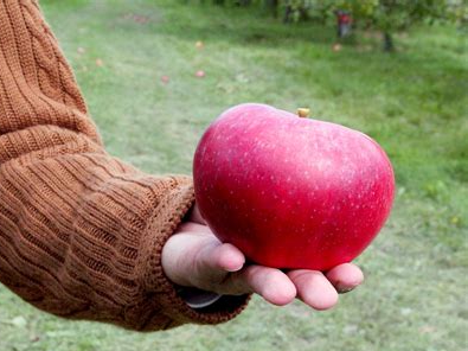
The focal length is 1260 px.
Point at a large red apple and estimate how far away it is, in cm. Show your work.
Pixel: (290, 187)
Endpoints: (196, 159), (388, 214)
Span in pixels = √((388 − 196)² + (214 − 159)²) = 200 px
Real span ≈ 11.5 cm
Depth = focal length × real span ÷ span in pixels = 1260 × 11.5 ÷ 200 = 72.5 cm
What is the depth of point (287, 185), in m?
0.719
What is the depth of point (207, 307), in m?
0.771
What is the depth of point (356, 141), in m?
0.735
